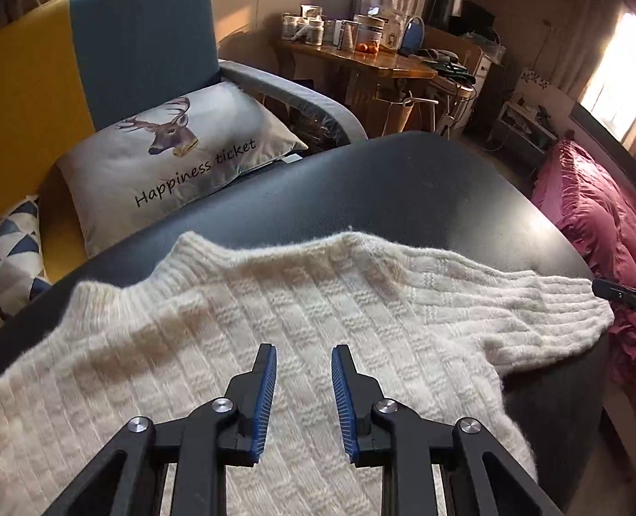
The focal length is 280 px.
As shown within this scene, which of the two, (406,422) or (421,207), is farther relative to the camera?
(421,207)

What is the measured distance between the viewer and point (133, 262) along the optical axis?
0.218m

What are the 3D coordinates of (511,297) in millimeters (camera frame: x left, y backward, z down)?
(-203, -239, 38)

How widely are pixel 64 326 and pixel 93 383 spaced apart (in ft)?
0.179

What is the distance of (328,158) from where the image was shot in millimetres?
357

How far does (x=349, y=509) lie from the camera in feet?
0.387

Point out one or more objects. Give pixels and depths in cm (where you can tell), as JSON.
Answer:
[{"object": "deer-print cushion", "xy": [176, 150], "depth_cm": 45.9}, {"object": "cream knitted sweater", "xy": [235, 322], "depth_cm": 18.7}, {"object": "crimson ruffled bedspread", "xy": [597, 231]}, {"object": "wooden dining table", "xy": [361, 59], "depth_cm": 75.0}, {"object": "yellow-and-teal armchair", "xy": [75, 72]}, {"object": "black table", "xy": [393, 185], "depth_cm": 34.1}]

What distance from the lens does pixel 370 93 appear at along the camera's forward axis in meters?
0.836

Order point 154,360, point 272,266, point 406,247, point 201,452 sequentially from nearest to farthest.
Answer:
point 201,452
point 154,360
point 272,266
point 406,247

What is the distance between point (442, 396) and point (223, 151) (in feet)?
1.788

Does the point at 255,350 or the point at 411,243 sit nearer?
the point at 255,350

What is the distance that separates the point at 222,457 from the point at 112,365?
0.472 feet

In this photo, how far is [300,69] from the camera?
1.022 metres

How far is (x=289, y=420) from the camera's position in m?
0.150

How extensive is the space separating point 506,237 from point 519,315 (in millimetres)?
148

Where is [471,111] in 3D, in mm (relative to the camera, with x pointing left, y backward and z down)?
(-1188, -1698, -1142)

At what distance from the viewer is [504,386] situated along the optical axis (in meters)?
0.195

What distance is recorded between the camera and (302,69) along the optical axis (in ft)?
3.368
